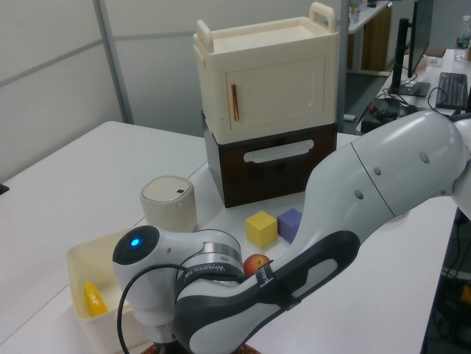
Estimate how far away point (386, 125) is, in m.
0.549
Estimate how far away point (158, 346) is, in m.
0.710
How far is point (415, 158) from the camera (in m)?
0.508
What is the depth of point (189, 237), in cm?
62.2
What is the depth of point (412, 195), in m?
0.522
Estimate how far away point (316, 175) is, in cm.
56.2
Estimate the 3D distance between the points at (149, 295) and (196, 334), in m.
0.104
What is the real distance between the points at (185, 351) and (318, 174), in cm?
36.8
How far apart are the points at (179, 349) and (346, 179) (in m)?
0.386
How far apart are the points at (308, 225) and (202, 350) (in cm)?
20.1
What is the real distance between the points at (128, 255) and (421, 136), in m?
0.390
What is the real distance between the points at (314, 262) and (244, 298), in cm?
9.3
